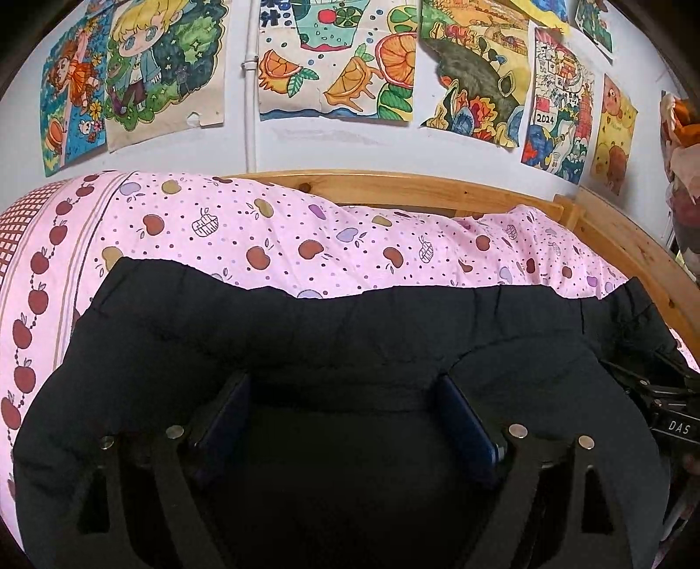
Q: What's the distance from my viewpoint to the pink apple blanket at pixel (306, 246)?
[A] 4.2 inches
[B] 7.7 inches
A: B
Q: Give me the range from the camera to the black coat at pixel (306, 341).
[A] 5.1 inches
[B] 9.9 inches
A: A
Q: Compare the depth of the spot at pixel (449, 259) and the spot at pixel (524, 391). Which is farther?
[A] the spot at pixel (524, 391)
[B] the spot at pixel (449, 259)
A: B
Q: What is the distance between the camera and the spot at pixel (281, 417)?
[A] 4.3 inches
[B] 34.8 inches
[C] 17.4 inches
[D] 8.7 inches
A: A
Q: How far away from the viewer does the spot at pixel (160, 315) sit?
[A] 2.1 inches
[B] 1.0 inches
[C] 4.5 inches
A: C
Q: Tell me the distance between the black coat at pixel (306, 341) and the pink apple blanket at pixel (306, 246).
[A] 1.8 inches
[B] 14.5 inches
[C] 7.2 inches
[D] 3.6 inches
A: D
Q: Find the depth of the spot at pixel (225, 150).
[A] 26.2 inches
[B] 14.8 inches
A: B
